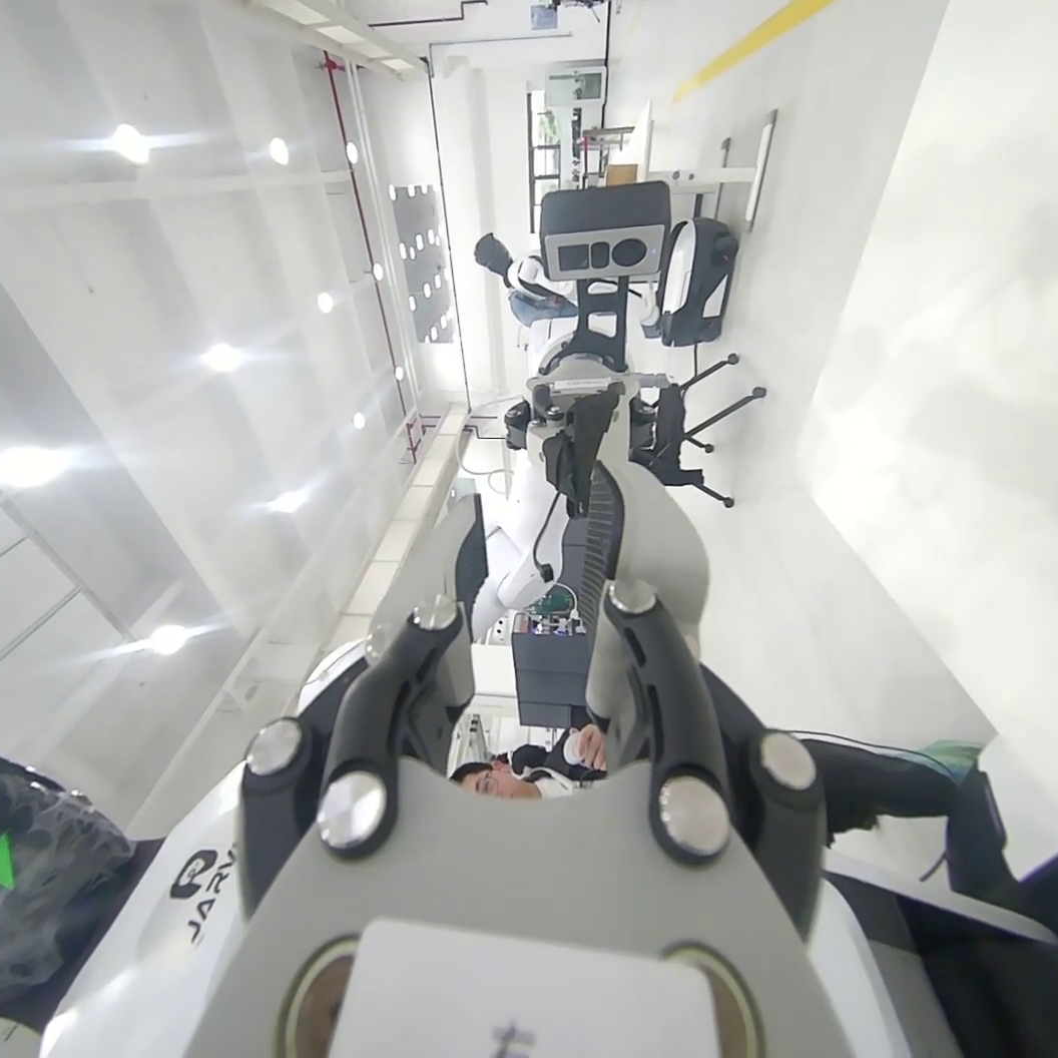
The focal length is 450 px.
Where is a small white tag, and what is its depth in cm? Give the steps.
Location: (429, 990)
Endpoints: (349, 988), (708, 988)
Apparent span = 708 − 349 = 359 px
Actual span ≈ 3.7 cm
Distance = focal length × actual span / apparent span = 450 × 3.7 / 359 = 4.6 cm
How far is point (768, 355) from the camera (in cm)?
206.5
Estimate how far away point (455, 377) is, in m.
7.002
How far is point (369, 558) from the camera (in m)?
5.821
